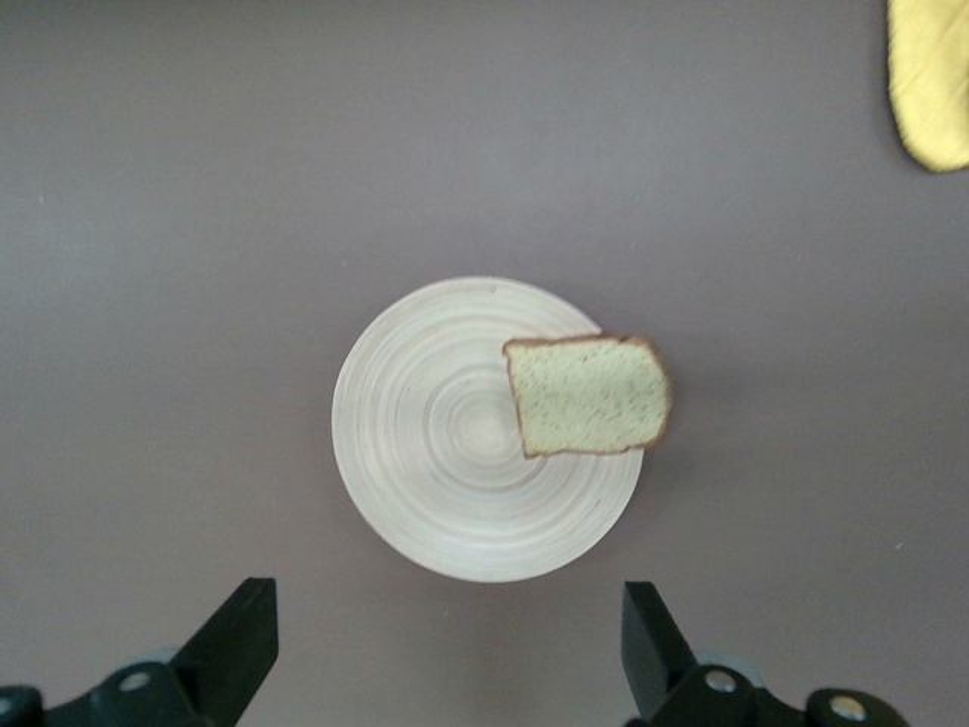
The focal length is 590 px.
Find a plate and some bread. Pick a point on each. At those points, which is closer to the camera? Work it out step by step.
Plate: at (454, 500), depth ≈ 59.6 cm
Bread: at (588, 399), depth ≈ 52.3 cm
Compare the depths: 52.3 < 59.6
Closer: bread
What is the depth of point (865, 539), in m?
0.555
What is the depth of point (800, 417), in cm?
54.3
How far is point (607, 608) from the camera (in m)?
0.608
